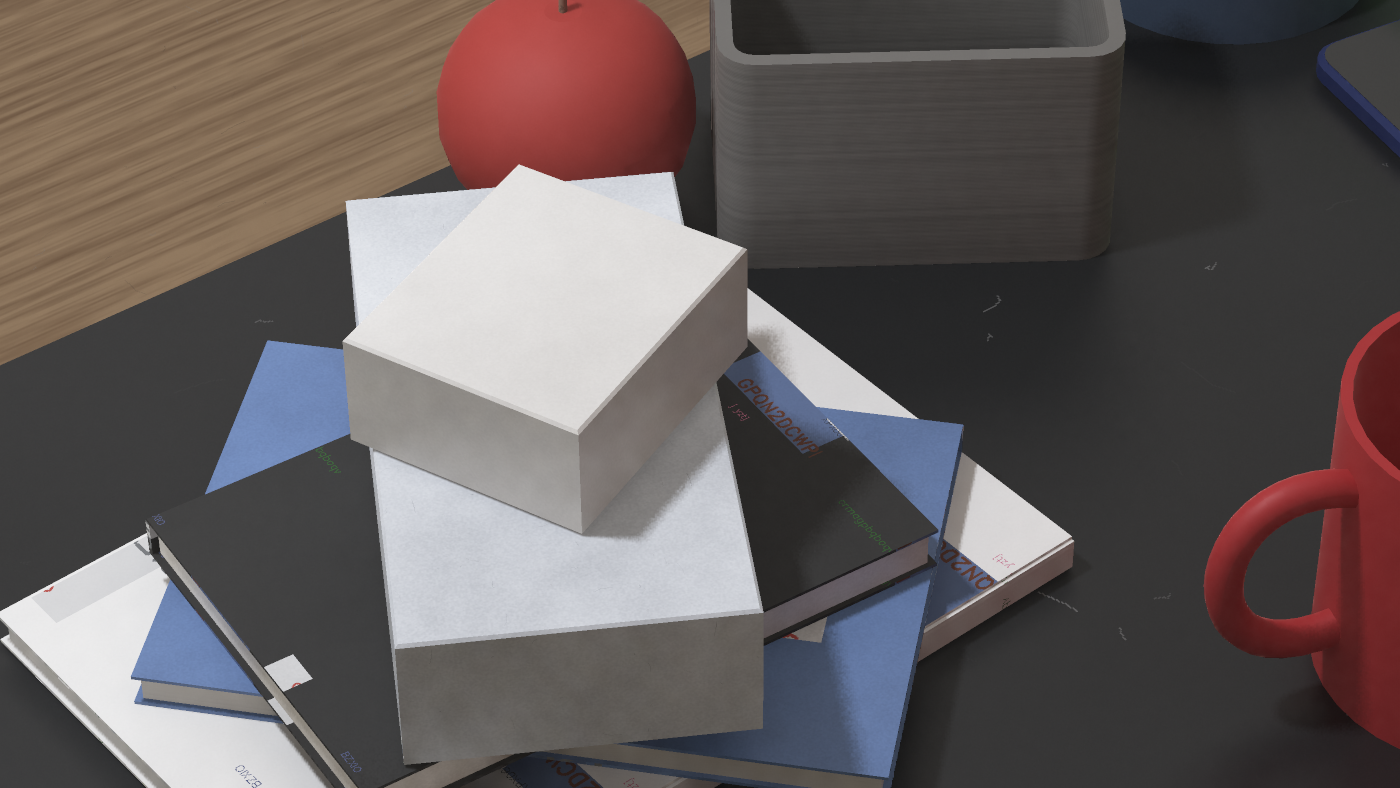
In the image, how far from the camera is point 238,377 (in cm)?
117.4

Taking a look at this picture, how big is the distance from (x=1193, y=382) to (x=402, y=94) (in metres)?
1.633

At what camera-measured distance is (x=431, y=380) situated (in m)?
1.009

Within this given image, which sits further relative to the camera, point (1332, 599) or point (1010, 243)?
point (1010, 243)

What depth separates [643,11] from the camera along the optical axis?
1197 mm

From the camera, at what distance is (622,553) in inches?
39.76

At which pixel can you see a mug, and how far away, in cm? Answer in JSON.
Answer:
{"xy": [1348, 551], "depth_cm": 104.4}

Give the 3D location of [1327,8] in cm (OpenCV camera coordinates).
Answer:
(19.5, -12.0, 129.1)

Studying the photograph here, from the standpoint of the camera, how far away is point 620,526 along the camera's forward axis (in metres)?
1.017

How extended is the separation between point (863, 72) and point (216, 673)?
0.256 meters

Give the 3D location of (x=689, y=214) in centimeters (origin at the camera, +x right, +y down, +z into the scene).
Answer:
(-0.3, -5.3, 122.7)

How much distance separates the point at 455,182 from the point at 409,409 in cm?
22.9

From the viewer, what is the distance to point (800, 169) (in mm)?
1184

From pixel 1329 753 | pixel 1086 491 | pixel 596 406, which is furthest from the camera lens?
pixel 1086 491

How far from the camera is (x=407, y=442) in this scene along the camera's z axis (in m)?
1.029

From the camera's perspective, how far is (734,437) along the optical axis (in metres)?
1.103

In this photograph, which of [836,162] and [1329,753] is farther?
[836,162]

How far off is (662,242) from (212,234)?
1633 millimetres
